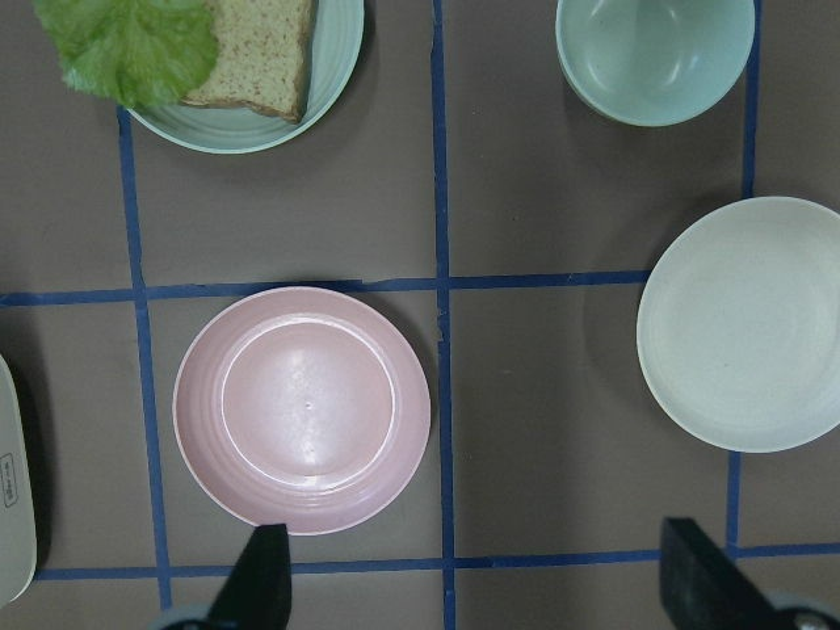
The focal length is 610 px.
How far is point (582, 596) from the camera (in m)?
0.525
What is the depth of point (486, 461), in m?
0.509
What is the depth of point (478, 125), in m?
0.471
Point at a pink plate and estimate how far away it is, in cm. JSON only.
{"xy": [302, 406], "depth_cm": 50.0}
